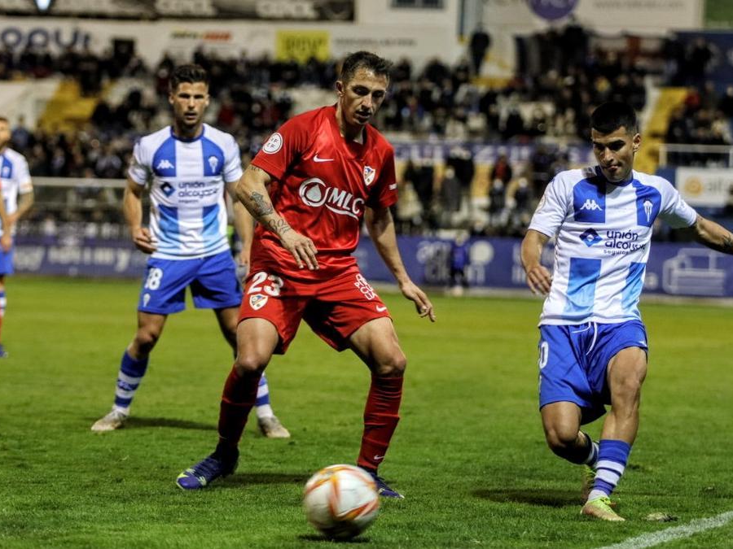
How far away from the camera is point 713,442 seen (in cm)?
1072

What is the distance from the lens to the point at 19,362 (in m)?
15.8

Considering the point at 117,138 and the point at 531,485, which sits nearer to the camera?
the point at 531,485

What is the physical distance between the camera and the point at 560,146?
39.4 m

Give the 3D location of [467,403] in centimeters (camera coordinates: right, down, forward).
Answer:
(97, 124, 1322)

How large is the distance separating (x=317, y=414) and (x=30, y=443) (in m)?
3.08

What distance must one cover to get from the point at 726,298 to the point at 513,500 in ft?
86.6

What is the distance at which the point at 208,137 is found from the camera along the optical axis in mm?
10480

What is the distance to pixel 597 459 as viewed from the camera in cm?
752

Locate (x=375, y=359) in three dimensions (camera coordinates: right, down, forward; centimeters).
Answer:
(5, 47, 770)

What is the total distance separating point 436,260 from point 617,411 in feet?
91.4

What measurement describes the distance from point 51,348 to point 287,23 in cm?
3436

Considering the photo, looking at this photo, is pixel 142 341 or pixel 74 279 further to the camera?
pixel 74 279

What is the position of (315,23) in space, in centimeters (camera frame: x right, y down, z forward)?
(-185, -913, 5030)

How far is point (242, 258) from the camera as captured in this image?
985 cm

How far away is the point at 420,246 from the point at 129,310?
11081 millimetres

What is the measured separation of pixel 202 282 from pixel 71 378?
454 cm

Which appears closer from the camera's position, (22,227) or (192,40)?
(22,227)

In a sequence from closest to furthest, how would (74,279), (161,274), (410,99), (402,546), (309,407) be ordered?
(402,546)
(161,274)
(309,407)
(74,279)
(410,99)

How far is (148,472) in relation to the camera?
8.48 m

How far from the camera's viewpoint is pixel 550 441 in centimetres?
730

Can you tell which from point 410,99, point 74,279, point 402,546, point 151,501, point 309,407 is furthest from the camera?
point 410,99

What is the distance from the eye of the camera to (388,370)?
7.71 meters
